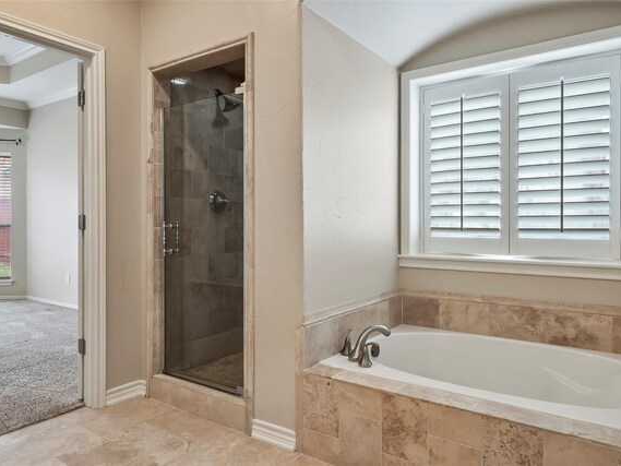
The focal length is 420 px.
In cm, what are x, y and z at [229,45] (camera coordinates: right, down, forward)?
(-43, -100, 225)

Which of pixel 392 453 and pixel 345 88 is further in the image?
pixel 345 88

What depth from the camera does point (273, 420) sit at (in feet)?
6.80

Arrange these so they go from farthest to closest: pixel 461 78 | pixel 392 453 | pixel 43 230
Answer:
1. pixel 43 230
2. pixel 461 78
3. pixel 392 453

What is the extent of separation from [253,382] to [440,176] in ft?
5.62

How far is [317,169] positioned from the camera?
6.84 feet

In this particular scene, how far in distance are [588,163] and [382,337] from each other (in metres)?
1.47

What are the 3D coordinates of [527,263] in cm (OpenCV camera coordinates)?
(124, 17, 240)

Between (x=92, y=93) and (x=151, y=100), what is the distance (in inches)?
13.2

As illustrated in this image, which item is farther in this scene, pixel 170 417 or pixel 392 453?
pixel 170 417

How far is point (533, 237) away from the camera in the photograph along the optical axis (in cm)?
243

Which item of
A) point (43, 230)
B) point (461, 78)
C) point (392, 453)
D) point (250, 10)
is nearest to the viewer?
point (392, 453)

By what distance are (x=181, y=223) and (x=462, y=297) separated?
6.07 feet

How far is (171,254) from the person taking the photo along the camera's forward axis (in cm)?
274

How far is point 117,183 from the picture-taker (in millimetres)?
2544

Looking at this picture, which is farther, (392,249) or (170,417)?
(392,249)

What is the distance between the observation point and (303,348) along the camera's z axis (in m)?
1.98

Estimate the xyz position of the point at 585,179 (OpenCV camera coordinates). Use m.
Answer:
(1.48, -0.29, 2.26)

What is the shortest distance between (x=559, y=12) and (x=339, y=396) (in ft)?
7.64

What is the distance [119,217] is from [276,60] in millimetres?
1335

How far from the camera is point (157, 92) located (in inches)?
105

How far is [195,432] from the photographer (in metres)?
2.18

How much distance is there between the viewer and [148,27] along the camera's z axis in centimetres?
263
